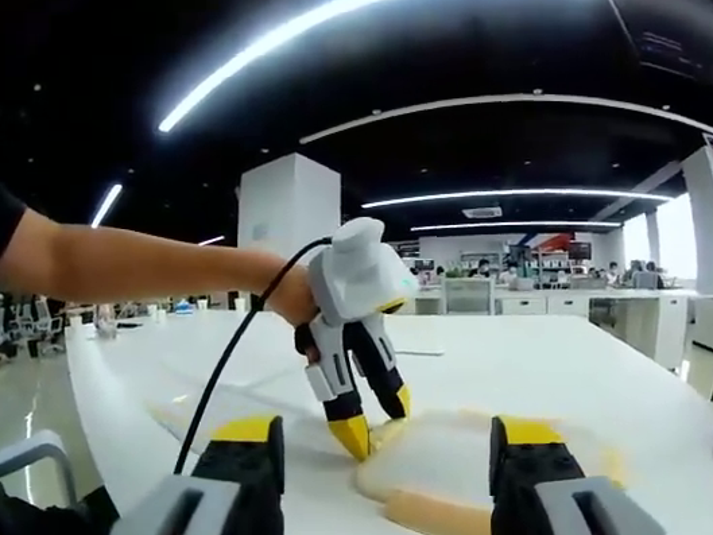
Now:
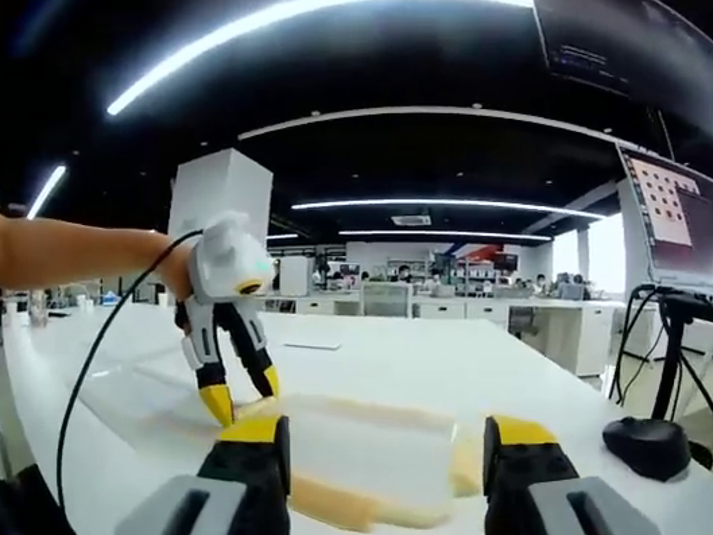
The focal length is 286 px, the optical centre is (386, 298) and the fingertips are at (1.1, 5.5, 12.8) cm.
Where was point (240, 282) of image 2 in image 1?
[385, 302]
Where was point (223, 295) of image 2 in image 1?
[358, 316]
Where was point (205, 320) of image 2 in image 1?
[335, 344]
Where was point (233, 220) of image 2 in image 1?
[373, 232]
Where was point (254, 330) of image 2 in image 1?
[384, 349]
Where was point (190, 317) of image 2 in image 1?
[318, 342]
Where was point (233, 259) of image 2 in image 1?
[377, 276]
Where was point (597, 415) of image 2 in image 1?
[701, 418]
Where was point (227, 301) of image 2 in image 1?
[357, 320]
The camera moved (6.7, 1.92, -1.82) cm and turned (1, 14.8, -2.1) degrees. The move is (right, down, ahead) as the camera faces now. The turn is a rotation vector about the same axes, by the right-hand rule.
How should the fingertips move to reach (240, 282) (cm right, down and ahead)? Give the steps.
In image 1: (385, 302)
Lens distortion: too large to triangulate
Estimated depth ≈ 22.6 cm
Right of the camera ≈ -12.7 cm
Down from the camera ≈ -1.4 cm
From the fingertips = (right, down, depth) - fingertips = (-12.7, -1.4, 22.6) - (1.1, 5.5, 12.8) = (-13.8, -6.9, 9.8) cm
Between the fingers? no
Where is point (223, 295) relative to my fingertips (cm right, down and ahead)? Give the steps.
In image 1: (358, 316)
Lens distortion: too large to triangulate
Estimated depth ≈ 23.0 cm
Right of the camera ≈ -14.9 cm
Down from the camera ≈ -0.3 cm
From the fingertips = (right, down, depth) - fingertips = (-14.9, -0.3, 23.0) - (1.1, 5.5, 12.8) = (-16.0, -5.8, 10.2) cm
Between the fingers? no
